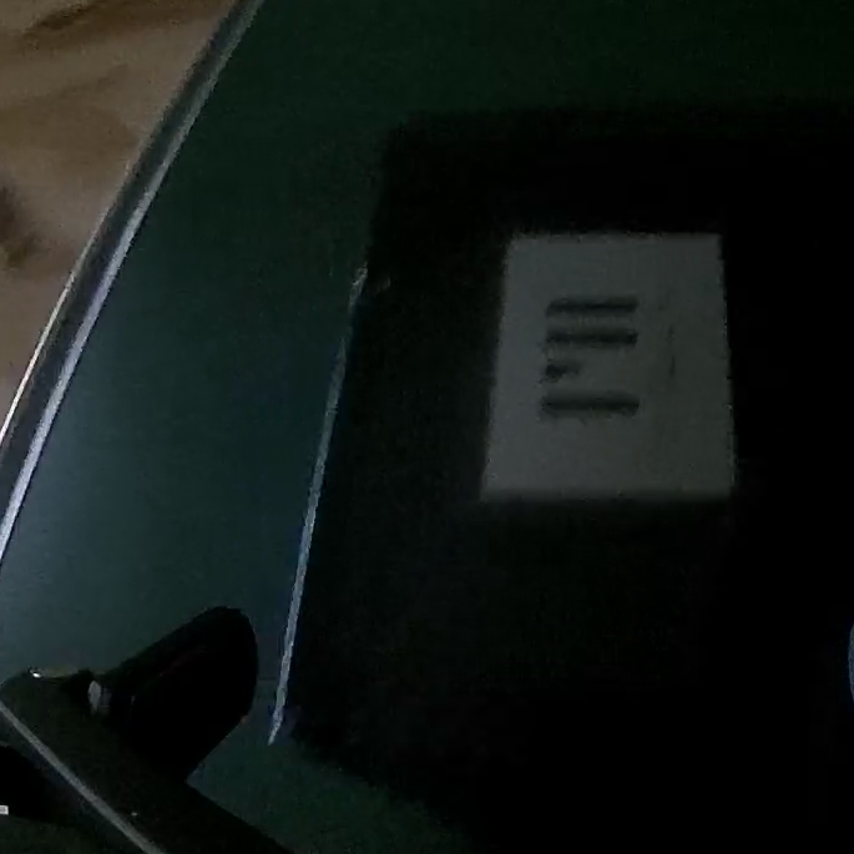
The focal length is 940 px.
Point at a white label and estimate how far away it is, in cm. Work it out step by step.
Location: (614, 328)
Endpoints: (495, 366), (727, 366)
Span in the image = 727 - 495 = 232 px
Real span ≈ 4.9 cm
Distance = focal length × real span / span in the image = 940 × 4.9 / 232 = 19.9 cm
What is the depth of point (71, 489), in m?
0.26
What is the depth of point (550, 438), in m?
0.19
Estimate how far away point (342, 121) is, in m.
0.34
